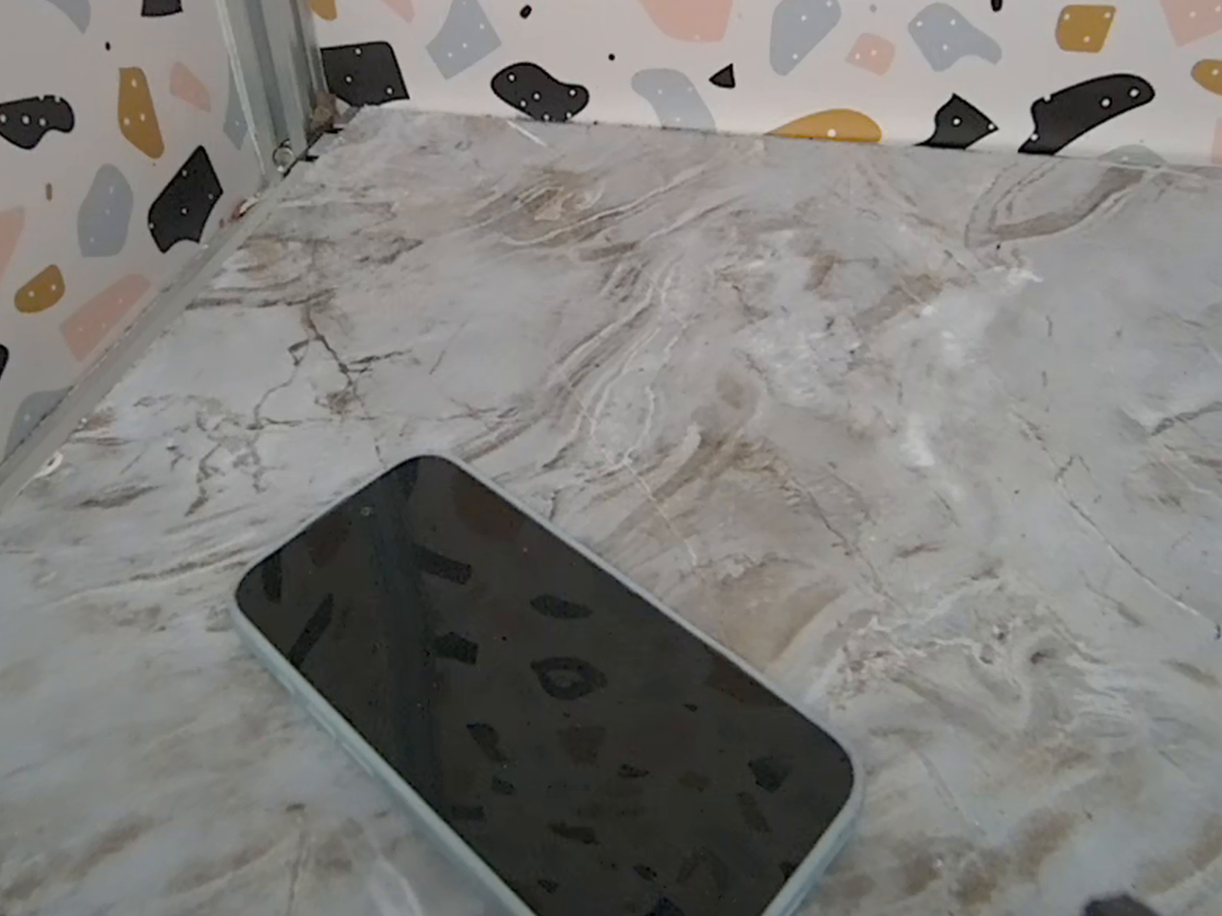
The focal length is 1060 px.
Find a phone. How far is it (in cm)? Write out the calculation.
Position in the image: (625, 783)
Endpoints: (434, 832), (665, 610)
Size in the image = √((665 − 434)² + (832 − 610)²) = 320 px
True size ≈ 7.2 cm
Distance from the camera = focal length × true size / size in the image = 1060 × 7.2 / 320 = 23.9 cm
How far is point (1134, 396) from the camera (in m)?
0.32
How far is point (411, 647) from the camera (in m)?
0.25
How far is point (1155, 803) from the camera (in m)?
0.22
